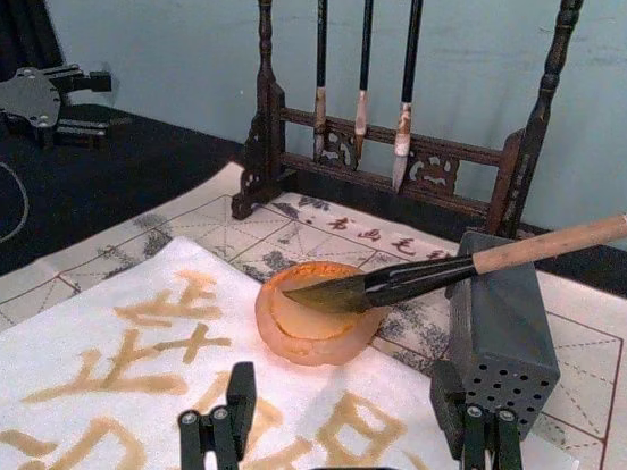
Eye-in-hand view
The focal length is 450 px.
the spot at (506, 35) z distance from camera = 0.41 metres
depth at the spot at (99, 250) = 0.42 metres
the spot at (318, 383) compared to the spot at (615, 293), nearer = The spot at (318, 383)
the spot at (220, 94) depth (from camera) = 0.67 metres
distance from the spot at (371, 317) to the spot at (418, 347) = 0.04 metres
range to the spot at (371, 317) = 0.32 metres
